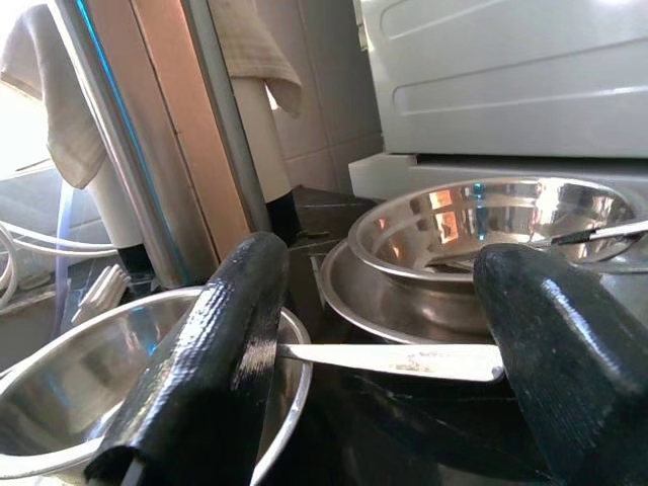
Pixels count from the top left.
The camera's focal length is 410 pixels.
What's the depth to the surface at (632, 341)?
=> Roughly 5.9 cm.
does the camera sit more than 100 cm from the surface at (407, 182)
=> nope
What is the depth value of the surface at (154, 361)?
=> It's roughly 6.0 cm from the lens.
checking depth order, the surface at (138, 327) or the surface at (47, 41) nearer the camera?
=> The surface at (138, 327).
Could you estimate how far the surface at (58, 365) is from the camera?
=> I'd estimate 19.3 cm.
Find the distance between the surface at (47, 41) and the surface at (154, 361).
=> 42.4 cm or so.
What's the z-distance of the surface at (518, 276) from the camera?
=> Around 7.9 cm.
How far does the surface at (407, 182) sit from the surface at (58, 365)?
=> It's about 42.9 cm.
